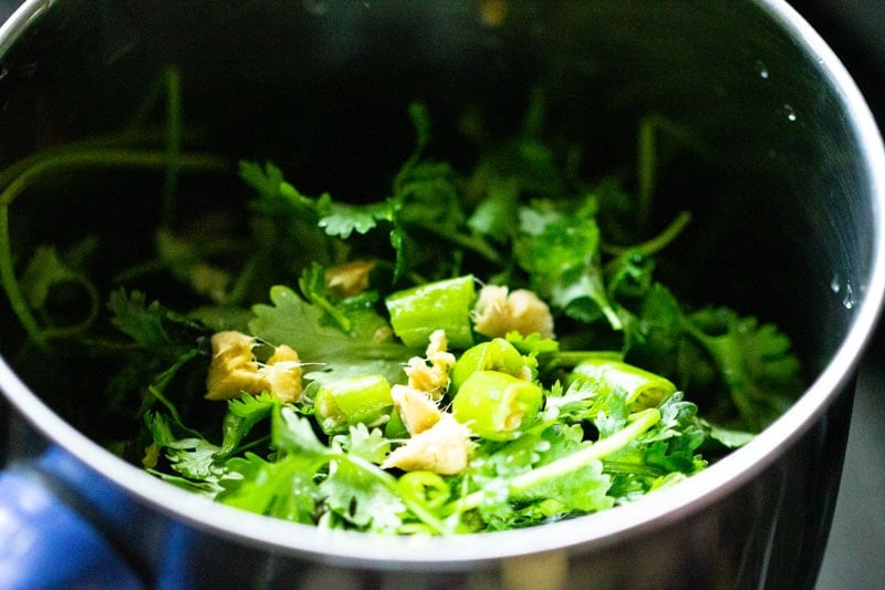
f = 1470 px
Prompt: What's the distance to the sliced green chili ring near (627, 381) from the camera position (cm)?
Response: 21.3 centimetres

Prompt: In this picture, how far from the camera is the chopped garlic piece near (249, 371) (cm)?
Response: 21.3 centimetres

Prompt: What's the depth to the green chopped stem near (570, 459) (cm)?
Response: 18.8 centimetres

